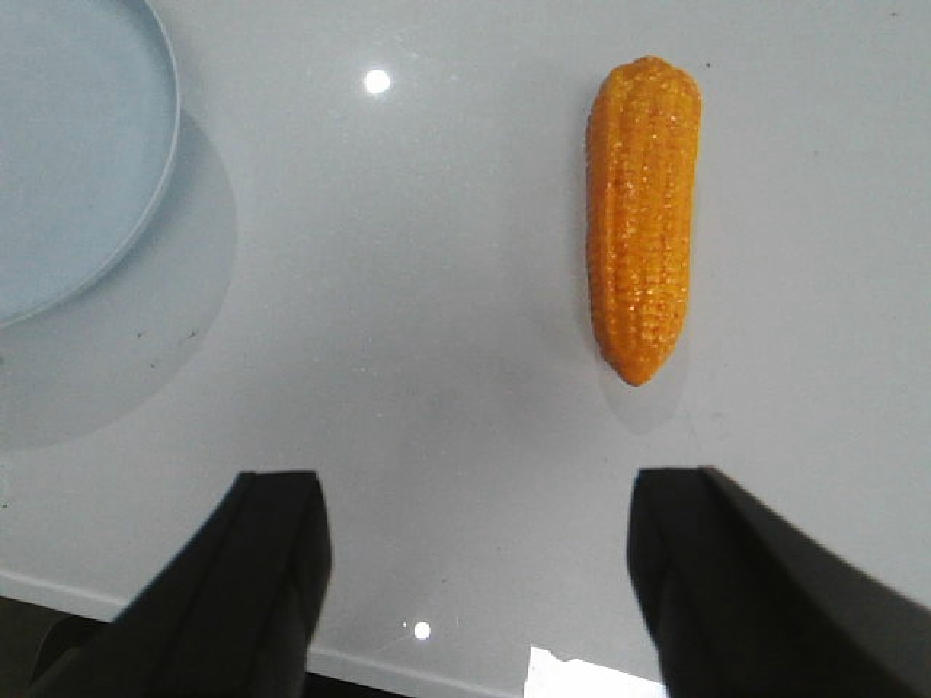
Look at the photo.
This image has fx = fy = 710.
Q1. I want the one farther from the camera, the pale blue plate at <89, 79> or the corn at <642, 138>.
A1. the pale blue plate

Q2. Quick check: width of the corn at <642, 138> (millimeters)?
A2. 41 mm

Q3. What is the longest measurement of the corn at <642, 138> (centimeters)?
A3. 13.5 cm

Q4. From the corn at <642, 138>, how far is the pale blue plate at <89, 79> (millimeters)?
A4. 261 mm

